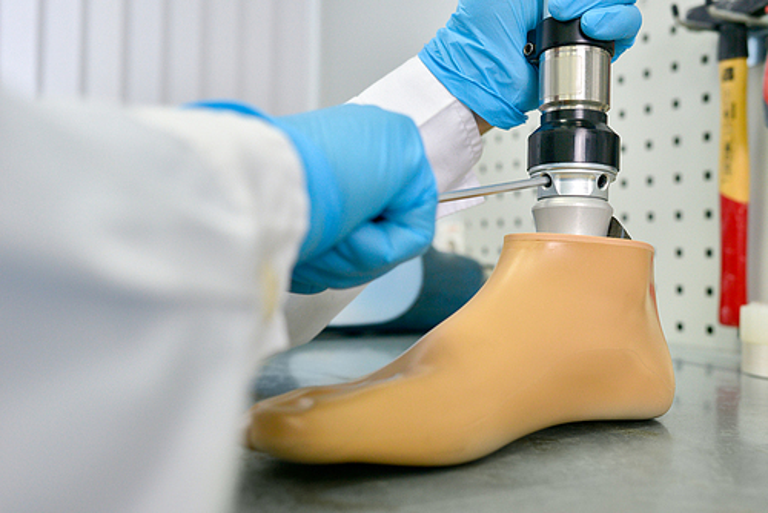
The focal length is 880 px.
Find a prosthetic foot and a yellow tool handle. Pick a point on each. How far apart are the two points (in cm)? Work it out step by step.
Prosthetic foot: pixel (498, 366), depth ≈ 48.1 cm
Yellow tool handle: pixel (734, 131), depth ≈ 81.0 cm
Difference across the image ≈ 31.5 cm
Depth difference = 81.0 − 48.1 = 32.9 cm
Distance = √(difference across the image² + depth difference²) = √(31.5² + 32.9²) = 45.5 cm
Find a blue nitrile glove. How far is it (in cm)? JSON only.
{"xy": [357, 192], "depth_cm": 41.5}
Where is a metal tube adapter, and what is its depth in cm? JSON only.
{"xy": [572, 129], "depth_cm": 53.1}
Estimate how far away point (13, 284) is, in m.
0.309
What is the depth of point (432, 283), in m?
0.975
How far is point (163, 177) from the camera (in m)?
0.319
